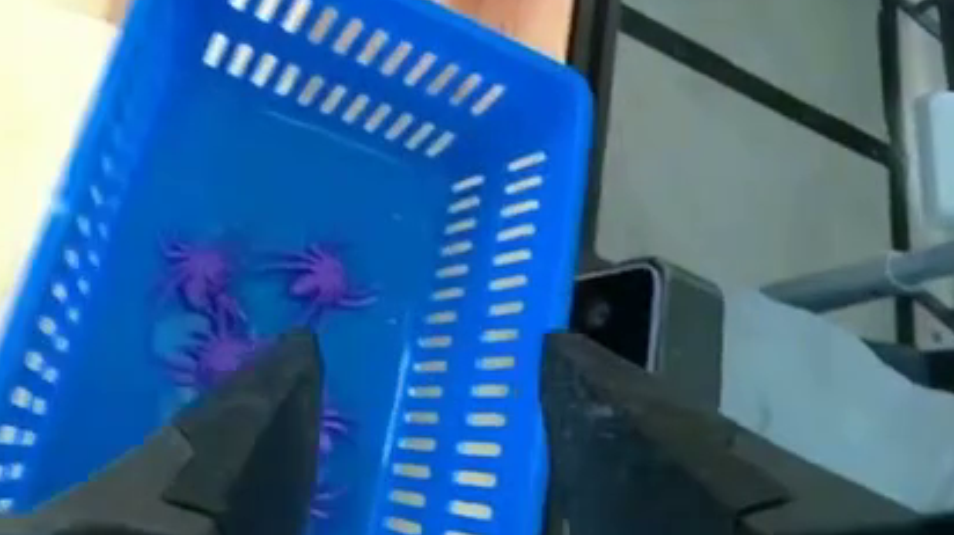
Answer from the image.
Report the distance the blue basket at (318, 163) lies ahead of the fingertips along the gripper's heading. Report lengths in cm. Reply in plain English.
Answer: The gripper's remaining advance to be level with the blue basket at (318, 163) is 12.1 centimeters.
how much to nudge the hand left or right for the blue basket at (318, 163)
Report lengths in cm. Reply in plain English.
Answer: Centering the tool tip on the blue basket at (318, 163) calls for a sideways translation of 2.6 centimeters to the left.
